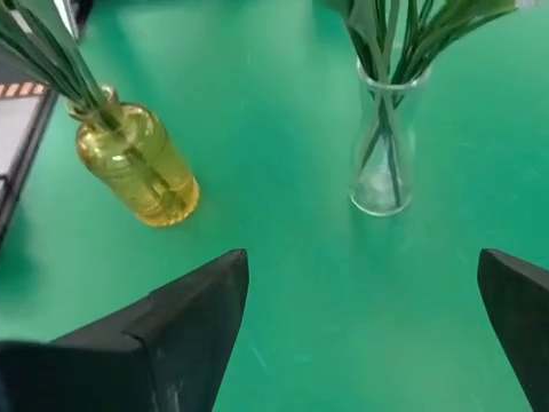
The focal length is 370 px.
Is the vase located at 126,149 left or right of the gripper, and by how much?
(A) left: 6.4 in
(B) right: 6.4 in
(A) left: 6.4 in

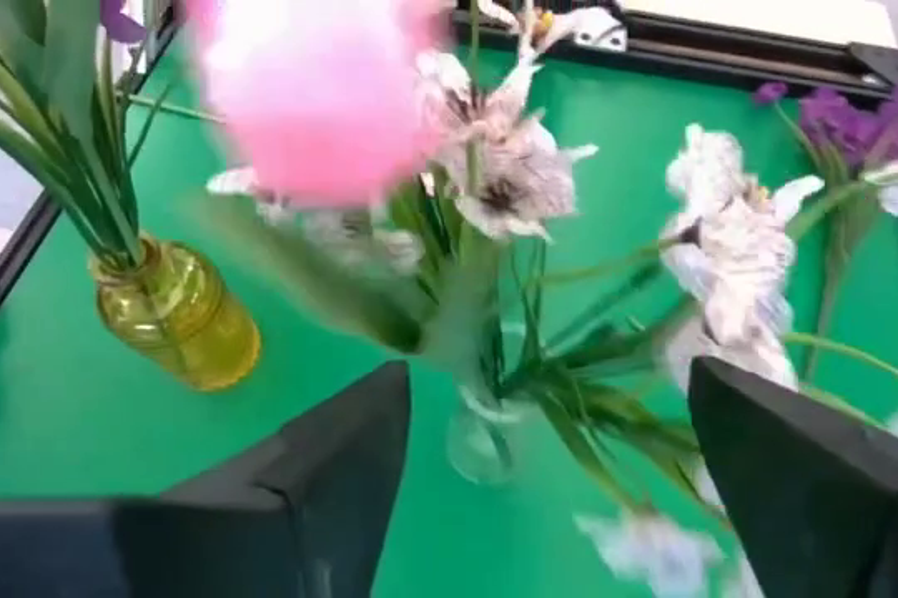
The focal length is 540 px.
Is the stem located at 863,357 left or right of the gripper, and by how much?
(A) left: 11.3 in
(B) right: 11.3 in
(B) right: 11.3 in

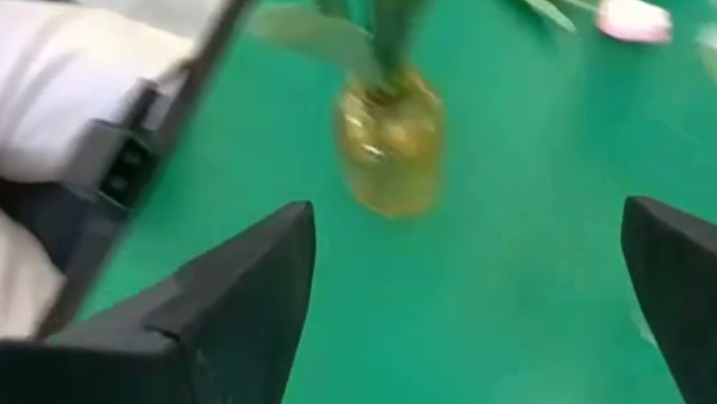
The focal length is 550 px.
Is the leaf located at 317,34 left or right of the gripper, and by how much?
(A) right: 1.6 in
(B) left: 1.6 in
(B) left: 1.6 in

